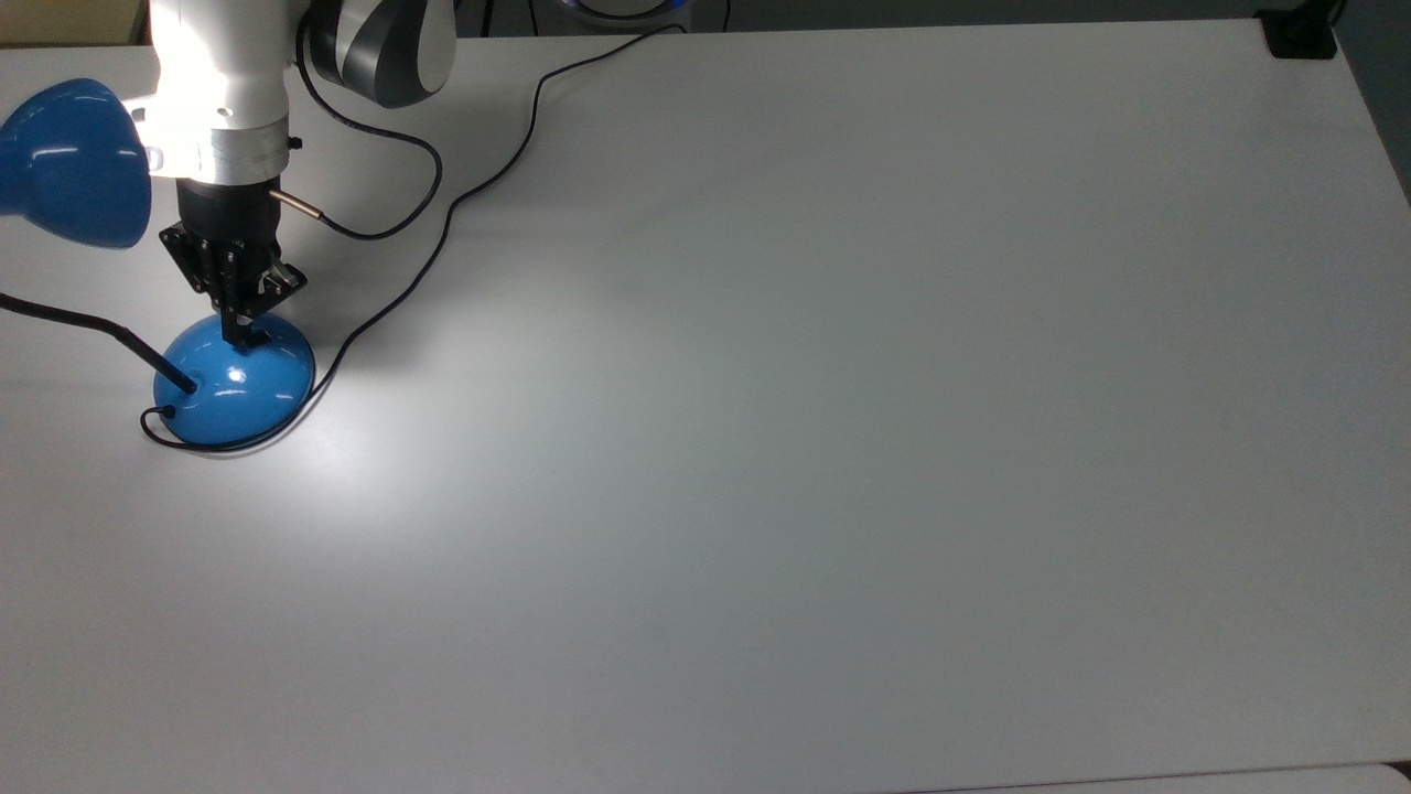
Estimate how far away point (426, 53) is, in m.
0.73
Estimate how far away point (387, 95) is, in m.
0.74
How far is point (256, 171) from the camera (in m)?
0.73
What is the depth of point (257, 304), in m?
0.82
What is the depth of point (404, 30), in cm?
71.0
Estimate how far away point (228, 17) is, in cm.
64.3
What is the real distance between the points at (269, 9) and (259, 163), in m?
0.12
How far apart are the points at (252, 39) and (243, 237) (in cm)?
16.5
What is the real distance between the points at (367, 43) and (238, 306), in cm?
26.0
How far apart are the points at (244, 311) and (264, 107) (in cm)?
20.5
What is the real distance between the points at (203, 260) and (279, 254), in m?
0.06
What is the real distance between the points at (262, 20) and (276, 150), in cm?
10.3
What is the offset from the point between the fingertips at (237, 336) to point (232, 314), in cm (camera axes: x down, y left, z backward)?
-1.7, -1.0, 3.2
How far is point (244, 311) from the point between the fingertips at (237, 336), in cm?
4.5
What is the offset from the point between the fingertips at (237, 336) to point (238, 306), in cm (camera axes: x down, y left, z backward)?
-2.3, -2.1, 4.3
